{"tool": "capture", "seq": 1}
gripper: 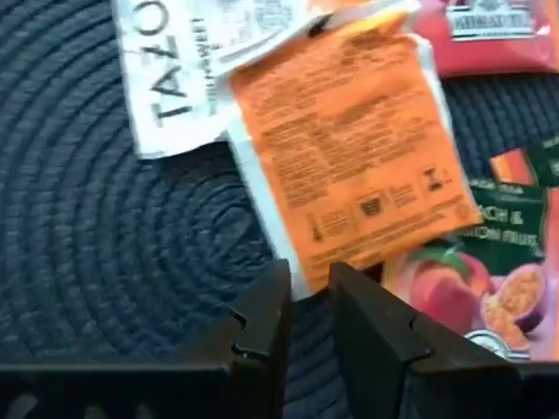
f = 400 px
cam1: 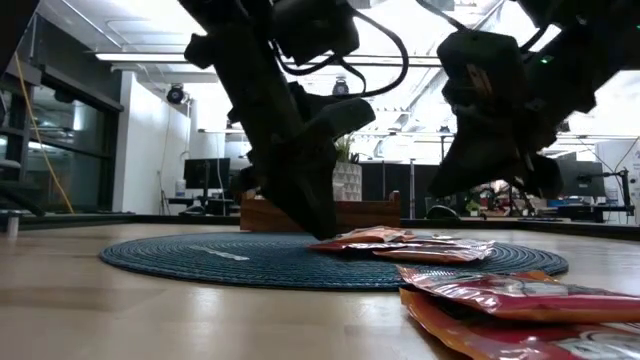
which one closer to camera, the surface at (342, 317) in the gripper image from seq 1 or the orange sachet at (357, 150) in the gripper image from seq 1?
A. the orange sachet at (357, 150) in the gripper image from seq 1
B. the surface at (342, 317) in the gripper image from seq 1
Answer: B
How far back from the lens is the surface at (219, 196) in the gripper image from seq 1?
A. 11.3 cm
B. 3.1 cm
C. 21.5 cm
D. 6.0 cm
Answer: A
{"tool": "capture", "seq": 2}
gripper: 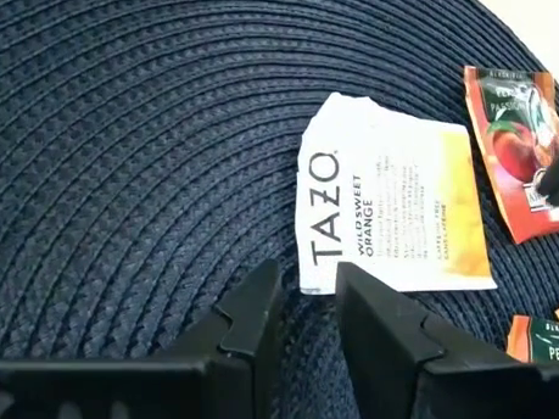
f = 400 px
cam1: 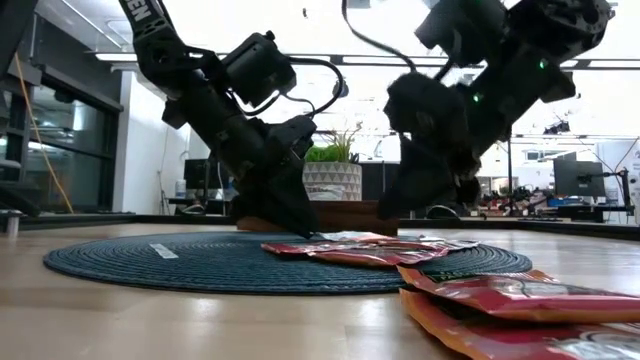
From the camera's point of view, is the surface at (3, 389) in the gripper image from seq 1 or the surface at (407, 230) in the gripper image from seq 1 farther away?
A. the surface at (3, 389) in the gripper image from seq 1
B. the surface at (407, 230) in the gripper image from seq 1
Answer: B
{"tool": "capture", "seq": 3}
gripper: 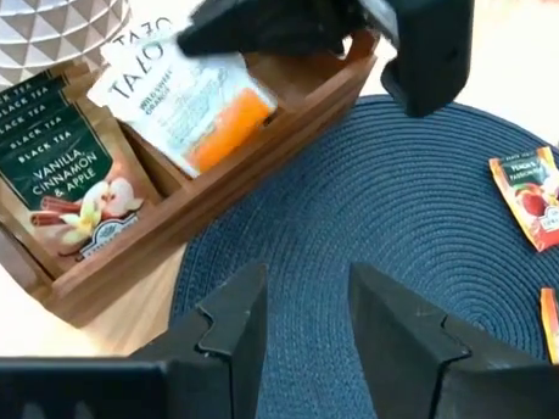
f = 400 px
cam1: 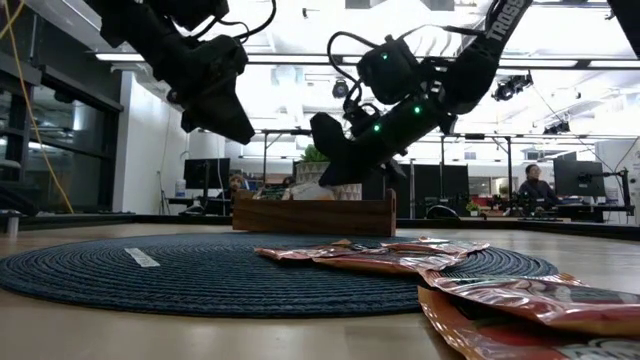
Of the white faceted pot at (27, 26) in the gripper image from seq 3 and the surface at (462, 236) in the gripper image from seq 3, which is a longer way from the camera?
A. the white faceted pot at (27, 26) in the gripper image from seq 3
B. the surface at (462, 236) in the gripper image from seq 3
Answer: B
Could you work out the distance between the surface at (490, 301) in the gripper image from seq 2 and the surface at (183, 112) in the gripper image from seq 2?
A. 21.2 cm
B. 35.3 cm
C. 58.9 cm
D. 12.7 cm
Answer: D
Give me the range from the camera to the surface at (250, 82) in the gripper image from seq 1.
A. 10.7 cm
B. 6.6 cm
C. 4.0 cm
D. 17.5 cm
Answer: A
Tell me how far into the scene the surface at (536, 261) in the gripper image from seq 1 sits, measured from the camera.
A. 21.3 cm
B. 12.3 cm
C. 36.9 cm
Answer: B
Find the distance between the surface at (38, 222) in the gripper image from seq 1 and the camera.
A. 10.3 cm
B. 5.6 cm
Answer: A
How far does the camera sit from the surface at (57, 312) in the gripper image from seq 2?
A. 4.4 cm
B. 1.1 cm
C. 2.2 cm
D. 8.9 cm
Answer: D
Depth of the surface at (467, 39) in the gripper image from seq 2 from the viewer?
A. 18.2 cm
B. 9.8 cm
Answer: A
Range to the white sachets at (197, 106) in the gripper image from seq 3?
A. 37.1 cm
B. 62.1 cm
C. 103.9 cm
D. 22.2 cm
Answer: D
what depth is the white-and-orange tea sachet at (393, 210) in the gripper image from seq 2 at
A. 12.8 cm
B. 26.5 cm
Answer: A
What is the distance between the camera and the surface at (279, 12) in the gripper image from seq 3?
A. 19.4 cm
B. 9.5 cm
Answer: A
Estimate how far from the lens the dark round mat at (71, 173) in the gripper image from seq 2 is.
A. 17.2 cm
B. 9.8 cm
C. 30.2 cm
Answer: B
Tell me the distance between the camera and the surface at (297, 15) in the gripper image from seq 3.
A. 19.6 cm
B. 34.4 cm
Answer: A
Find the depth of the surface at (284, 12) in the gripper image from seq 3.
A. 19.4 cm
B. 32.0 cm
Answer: A
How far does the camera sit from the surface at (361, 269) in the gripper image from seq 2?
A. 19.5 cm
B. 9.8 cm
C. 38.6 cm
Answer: B
